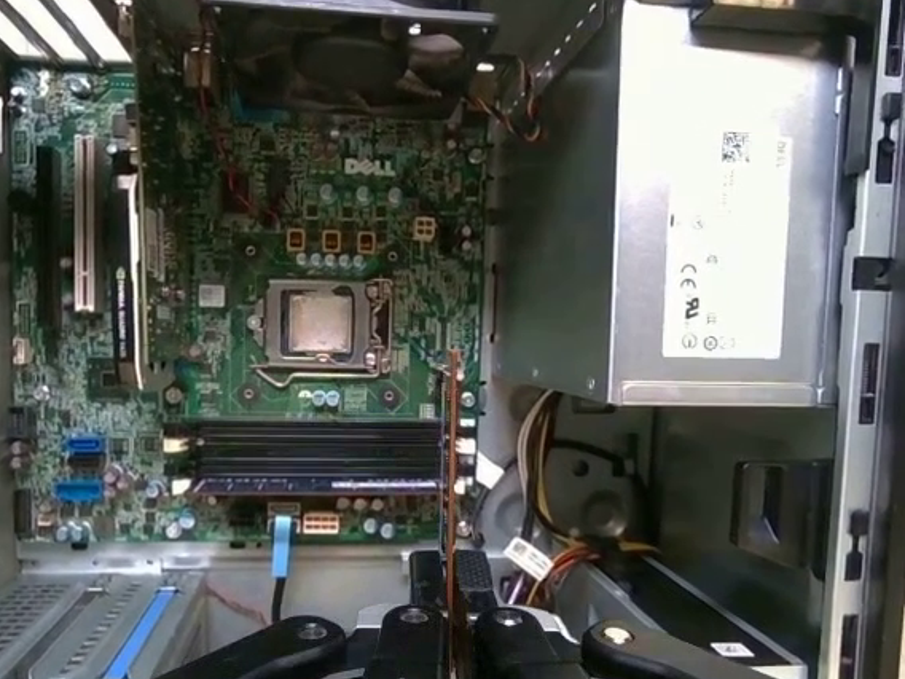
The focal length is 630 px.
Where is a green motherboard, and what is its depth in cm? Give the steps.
Position in the image: (293, 231)
Edges: (13, 277), (481, 289)
Span in the image = √((481 − 13)² + (289 − 277)²) = 468 px
Physical span ≈ 24.3 cm
Depth = focal length × physical span / span in the image = 630 × 24.3 / 468 = 32.7 cm
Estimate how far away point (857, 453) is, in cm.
20.8
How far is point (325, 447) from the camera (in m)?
0.336
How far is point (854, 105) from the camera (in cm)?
20.3
